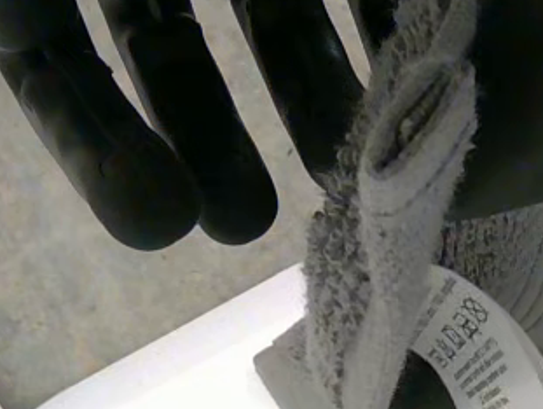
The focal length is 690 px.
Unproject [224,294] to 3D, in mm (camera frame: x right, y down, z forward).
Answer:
(-45, 89, 676)

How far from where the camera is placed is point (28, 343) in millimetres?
665

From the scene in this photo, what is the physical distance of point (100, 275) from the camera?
0.666 m

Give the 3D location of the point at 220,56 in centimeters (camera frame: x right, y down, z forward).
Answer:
(-4.5, -13.7, 66.0)

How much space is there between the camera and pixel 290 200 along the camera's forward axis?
675 millimetres

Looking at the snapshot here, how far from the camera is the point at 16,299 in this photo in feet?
2.169

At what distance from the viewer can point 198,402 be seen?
17.25 inches

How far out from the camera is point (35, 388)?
0.667 m

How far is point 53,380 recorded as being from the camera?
668 mm

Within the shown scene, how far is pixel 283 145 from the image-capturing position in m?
0.669

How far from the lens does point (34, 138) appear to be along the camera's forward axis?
25.61 inches

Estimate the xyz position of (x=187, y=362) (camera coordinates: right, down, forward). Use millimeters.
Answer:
(-65, 124, 540)
